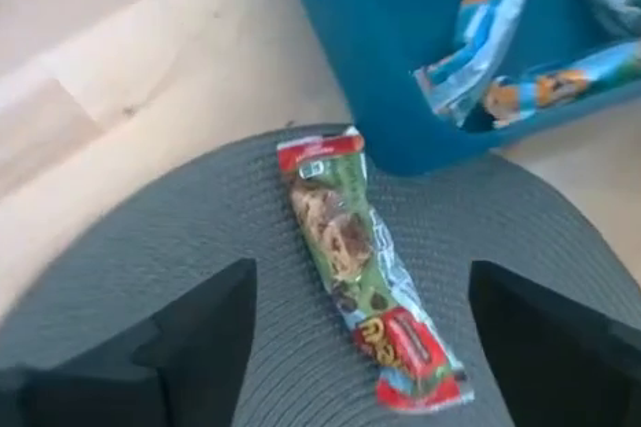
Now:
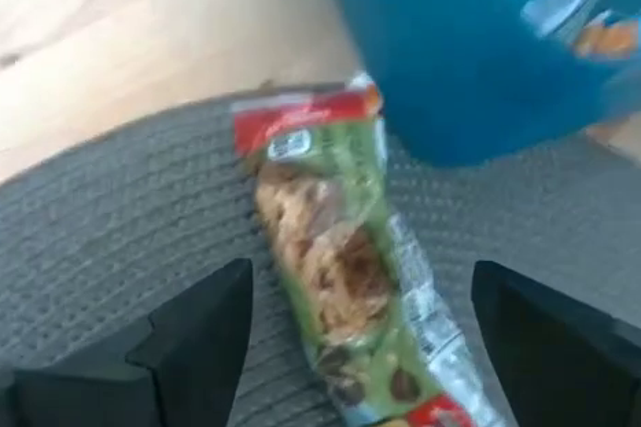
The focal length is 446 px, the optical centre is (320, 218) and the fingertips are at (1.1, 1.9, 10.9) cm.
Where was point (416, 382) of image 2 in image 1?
[385, 300]
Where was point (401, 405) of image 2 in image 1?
[377, 311]
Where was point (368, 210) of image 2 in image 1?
[357, 207]
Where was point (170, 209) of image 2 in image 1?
[236, 206]
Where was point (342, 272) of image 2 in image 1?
[344, 241]
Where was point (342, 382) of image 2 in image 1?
[344, 300]
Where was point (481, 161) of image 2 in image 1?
[423, 173]
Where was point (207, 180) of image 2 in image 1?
[257, 187]
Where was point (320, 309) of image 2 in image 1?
[332, 261]
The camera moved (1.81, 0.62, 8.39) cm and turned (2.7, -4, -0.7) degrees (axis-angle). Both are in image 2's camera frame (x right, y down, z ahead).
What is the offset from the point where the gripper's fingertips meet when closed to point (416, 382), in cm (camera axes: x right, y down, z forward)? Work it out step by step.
Match in image 1: (385, 300)
Lens distortion: small
Without the rotation = (385, 300) rotated by (-2.7, 4, 0.7) degrees = (417, 324)
Parallax in y = 324 - 382 = -58 px
Pixels from centre = 324 - 218 = 106 px
Depth = (focal length * move down - pixels from centre * move ahead) / parallax = (446 * 0.62 - 106 * 8.39) / (-58) = (276.52 - 889.34) / (-58) = -612.82 / (-58) = 10.6 cm
Right of the camera = (x - centre x) * depth / focal length = (416 - 320) * 10.6 / 446 = 2.3 cm
Down from the camera = (y - centre y) * depth / focal length = (382 - 218) * 10.6 / 446 = 3.9 cm
From the fingertips = (right, down, depth) - fingertips = (2.3, 3.9, 10.6) - (1.1, 1.9, 10.9) = (1.2, 2.0, -0.3) cm
Would closing now pinch that exact spot? no
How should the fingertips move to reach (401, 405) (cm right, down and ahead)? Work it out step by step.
Match in image 1: (377, 311)
Lens distortion: small
Without the rotation = (377, 311) rotated by (-2.7, 4, 0.7) degrees = (409, 335)
Parallax in y = 335 - 405 = -70 px
Pixels from centre = 335 - 218 = 117 px
Depth = (focal length * move down - pixels from centre * move ahead) / parallax = (446 * 0.62 - 117 * 8.39) / (-70) = (276.52 - 981.63) / (-70) = -705.11 / (-70) = 10.1 cm
Right of the camera = (x - centre x) * depth / focal length = (401 - 320) * 10.1 / 446 = 1.8 cm
Down from the camera = (y - centre y) * depth / focal length = (405 - 218) * 10.1 / 446 = 4.2 cm
From the fingertips = (right, down, depth) - fingertips = (1.8, 4.2, 10.1) - (1.1, 1.9, 10.9) = (0.7, 2.3, -0.8) cm
Would closing now pinch that exact spot? no
